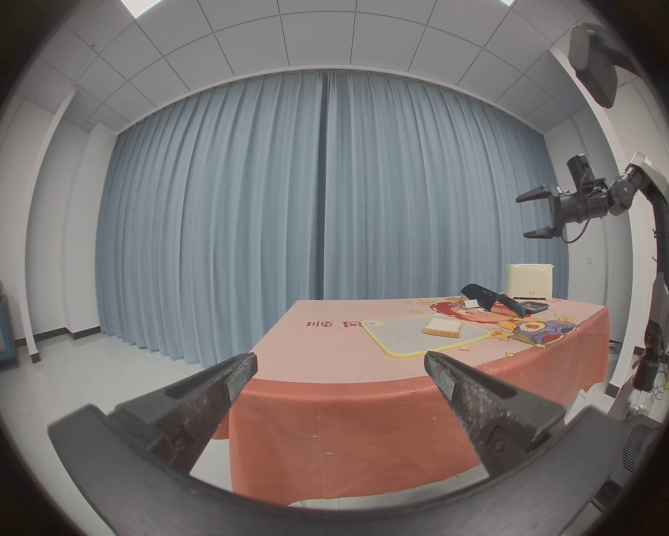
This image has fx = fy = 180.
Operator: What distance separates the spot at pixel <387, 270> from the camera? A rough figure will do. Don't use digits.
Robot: one hundred twenty-six centimetres
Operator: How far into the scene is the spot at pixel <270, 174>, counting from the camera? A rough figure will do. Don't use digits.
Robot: one hundred twenty-five centimetres
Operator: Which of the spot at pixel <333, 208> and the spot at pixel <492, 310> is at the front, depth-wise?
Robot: the spot at pixel <492, 310>
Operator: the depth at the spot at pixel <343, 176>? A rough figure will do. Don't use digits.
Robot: one hundred twenty-seven centimetres
